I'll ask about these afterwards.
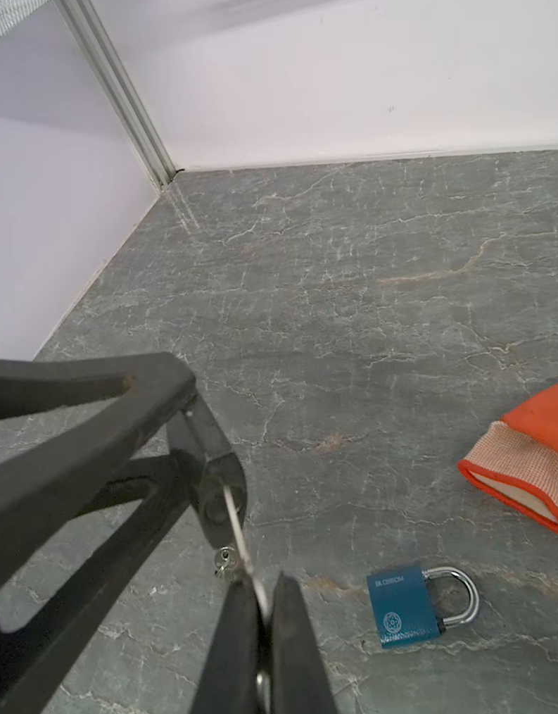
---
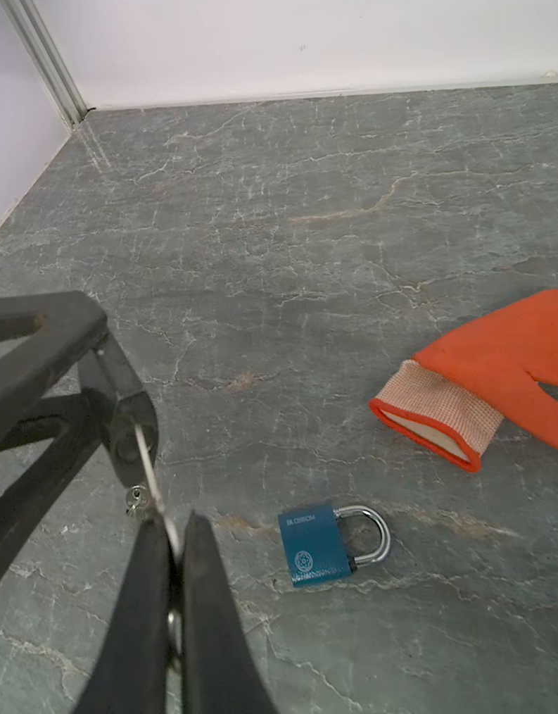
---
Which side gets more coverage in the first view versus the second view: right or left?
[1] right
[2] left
2
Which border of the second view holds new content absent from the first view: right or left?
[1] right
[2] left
1
